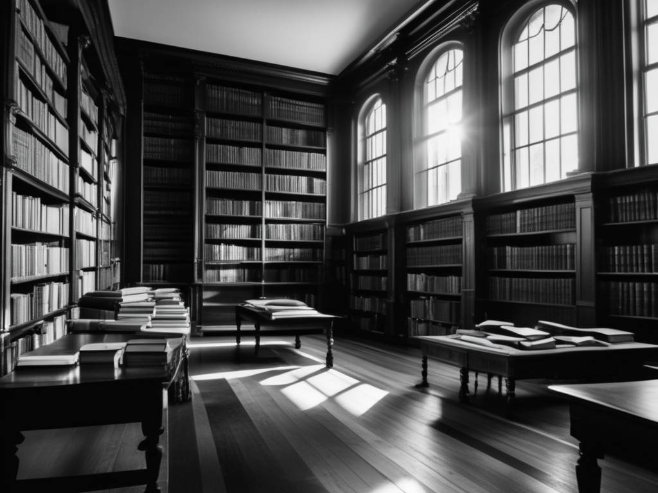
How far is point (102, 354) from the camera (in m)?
1.707
